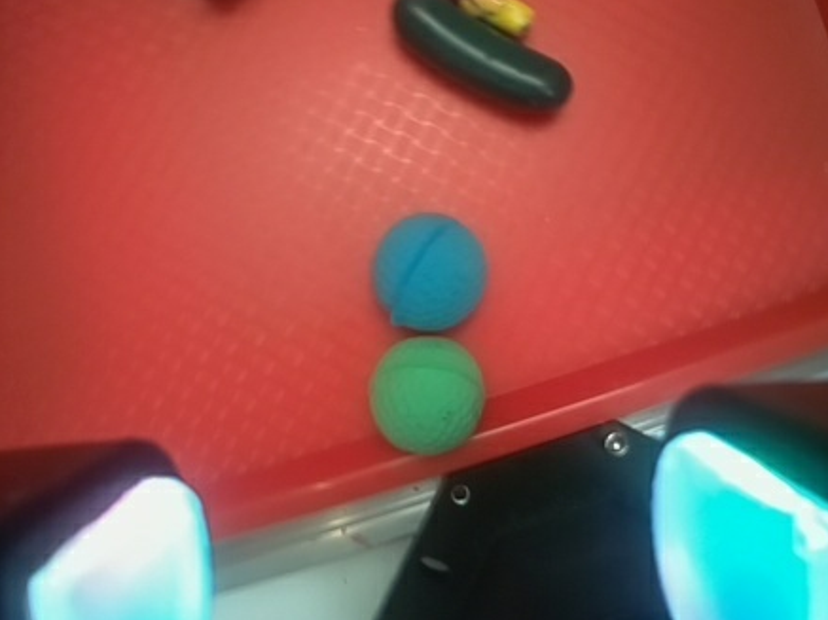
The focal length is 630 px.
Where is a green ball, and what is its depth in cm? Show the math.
Position in the image: (425, 395)
Edges: (428, 338), (428, 455)
Size in the image = 455 − 338 = 117 px
True size ≈ 3.9 cm
Distance = focal length × true size ÷ size in the image = 630 × 3.9 ÷ 117 = 21.0 cm
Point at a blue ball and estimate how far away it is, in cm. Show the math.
Position in the image: (429, 270)
Edges: (431, 215), (431, 332)
Size in the image = 332 − 215 = 117 px
True size ≈ 4.0 cm
Distance = focal length × true size ÷ size in the image = 630 × 4.0 ÷ 117 = 21.5 cm
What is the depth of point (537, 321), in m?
0.240
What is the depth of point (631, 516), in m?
0.212
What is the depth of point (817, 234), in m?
0.243
